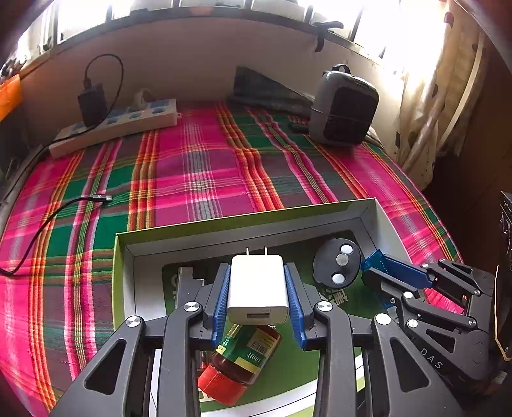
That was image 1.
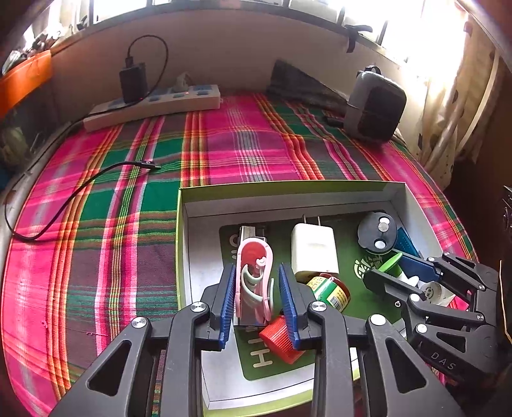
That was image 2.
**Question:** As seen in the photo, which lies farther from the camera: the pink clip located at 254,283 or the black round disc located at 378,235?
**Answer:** black round disc

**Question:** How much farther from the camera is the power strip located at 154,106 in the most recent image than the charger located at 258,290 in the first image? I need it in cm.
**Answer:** 15.2

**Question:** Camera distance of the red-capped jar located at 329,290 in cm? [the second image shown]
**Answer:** 10.5

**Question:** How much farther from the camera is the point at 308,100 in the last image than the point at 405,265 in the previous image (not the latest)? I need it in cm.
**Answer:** 23.5

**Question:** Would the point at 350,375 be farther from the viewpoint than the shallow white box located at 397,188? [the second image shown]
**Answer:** No.

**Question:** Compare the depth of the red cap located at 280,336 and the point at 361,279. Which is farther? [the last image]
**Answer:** point at 361,279

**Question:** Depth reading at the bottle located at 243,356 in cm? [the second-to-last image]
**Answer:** 8.8

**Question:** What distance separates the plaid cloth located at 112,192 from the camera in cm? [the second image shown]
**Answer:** 16.5

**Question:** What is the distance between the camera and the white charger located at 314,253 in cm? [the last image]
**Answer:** 13.2

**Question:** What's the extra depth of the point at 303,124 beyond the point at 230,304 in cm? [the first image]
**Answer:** 24.8

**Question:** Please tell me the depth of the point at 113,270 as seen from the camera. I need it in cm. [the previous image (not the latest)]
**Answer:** 10.0

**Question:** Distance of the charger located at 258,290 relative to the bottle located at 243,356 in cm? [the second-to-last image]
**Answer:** 3.9

